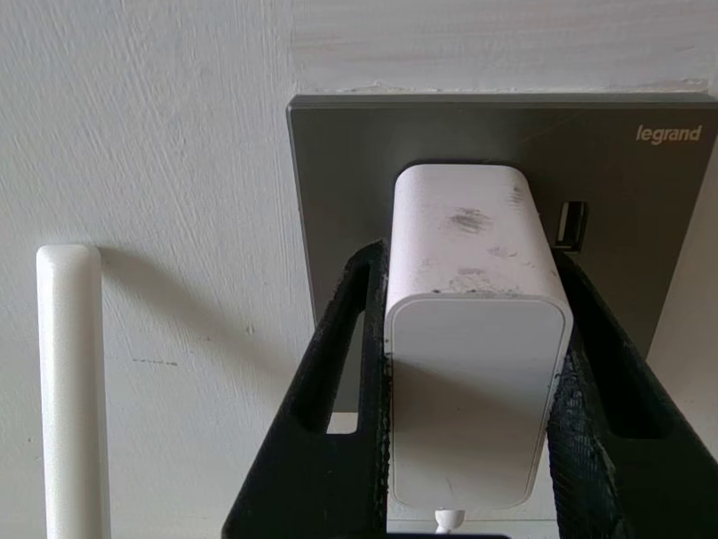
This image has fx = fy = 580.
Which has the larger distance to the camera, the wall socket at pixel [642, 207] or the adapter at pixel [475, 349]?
wall socket
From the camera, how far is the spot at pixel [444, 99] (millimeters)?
117
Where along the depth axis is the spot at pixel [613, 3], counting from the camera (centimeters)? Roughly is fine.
11
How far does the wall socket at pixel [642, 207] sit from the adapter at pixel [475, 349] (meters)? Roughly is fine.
0.06
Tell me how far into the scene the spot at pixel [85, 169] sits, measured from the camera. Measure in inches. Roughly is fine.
6
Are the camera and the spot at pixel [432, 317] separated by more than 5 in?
nope
